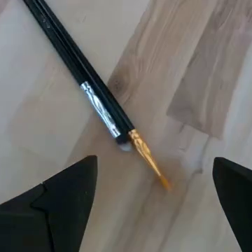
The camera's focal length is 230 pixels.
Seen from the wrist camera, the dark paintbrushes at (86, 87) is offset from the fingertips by 0.042 metres to the left.
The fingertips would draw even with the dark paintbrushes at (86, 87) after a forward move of 0.051 metres.
